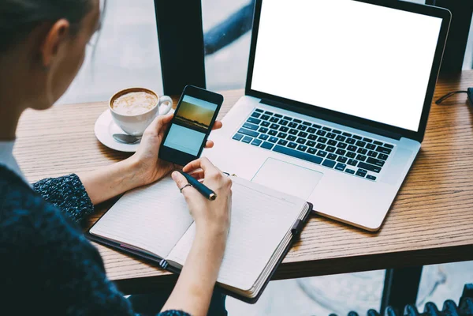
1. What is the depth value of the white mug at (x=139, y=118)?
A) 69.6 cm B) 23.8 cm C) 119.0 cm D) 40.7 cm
C)
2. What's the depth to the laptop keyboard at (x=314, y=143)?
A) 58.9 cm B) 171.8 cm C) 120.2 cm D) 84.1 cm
C)
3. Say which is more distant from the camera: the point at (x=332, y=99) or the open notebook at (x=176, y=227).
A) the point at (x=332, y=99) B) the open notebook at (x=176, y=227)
A)
